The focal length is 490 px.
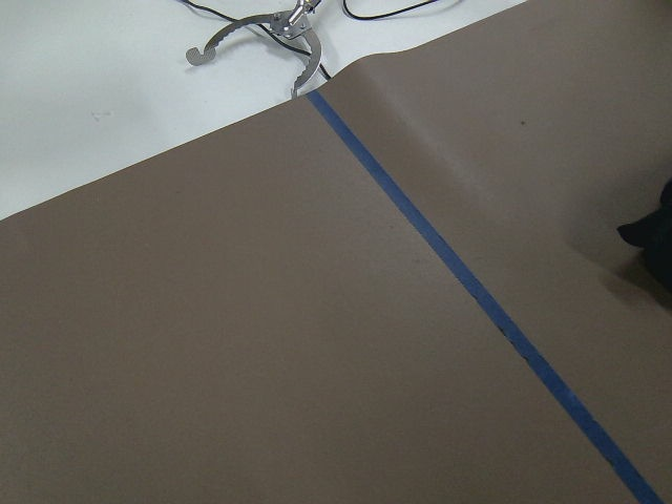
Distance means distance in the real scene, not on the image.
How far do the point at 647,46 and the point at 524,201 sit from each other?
21.4 cm

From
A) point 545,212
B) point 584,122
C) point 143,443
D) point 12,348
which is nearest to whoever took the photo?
point 143,443

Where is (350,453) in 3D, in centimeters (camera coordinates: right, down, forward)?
(0.7, 10.5, 25.8)

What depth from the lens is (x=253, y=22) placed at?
58.7 centimetres

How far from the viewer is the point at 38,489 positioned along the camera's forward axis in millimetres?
254

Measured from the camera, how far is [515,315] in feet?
0.962

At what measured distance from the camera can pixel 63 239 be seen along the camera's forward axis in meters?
0.331

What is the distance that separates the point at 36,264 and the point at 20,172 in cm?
23.5

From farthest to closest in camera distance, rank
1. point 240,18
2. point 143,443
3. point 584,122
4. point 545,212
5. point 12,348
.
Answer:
point 240,18
point 584,122
point 545,212
point 12,348
point 143,443

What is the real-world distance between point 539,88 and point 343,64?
0.255m

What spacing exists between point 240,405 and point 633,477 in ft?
0.682

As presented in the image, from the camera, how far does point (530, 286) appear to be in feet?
0.995

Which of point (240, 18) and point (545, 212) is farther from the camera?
point (240, 18)

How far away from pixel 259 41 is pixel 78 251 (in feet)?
1.257

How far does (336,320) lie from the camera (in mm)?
296

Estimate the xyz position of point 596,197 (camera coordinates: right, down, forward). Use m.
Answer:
(0.180, -0.039, 0.337)

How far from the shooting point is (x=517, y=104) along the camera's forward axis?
385 mm

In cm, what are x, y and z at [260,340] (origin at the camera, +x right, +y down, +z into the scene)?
(-4.5, 5.1, 29.1)

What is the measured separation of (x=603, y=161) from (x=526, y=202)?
72 millimetres

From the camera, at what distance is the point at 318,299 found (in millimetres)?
303

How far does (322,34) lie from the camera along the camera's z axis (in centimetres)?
60.4

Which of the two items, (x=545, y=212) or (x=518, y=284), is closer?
(x=518, y=284)

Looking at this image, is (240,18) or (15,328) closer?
(15,328)
